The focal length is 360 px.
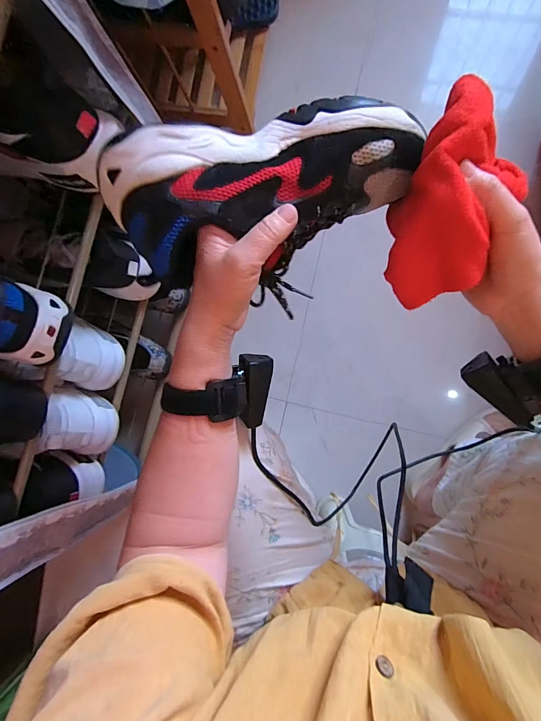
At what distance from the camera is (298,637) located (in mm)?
258

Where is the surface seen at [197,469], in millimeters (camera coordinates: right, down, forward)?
(-60, 91, 302)

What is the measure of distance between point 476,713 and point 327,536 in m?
0.258

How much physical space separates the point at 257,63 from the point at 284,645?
1010 mm

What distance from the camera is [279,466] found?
1.331ft

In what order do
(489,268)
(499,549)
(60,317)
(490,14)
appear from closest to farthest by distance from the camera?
(489,268)
(499,549)
(60,317)
(490,14)

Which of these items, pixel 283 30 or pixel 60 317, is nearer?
pixel 60 317

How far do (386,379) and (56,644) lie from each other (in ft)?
2.190

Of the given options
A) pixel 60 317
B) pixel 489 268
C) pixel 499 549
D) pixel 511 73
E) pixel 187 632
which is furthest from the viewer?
pixel 511 73

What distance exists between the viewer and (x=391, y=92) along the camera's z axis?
825mm

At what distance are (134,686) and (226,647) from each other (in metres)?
0.077

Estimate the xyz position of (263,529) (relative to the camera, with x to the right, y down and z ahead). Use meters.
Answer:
(-0.007, 0.183, 0.383)

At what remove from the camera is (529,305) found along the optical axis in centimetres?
27.2

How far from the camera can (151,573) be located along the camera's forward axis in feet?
0.800

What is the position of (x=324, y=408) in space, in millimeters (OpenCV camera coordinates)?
(122, 107, 777)

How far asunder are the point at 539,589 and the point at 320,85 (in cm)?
98.2

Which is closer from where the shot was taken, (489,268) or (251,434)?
(489,268)

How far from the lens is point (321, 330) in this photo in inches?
30.84

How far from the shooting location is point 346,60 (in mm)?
820

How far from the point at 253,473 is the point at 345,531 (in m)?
0.346

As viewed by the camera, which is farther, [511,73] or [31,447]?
[511,73]

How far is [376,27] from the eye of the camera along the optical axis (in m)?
0.830

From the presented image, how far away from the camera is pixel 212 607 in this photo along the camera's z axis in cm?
25.1
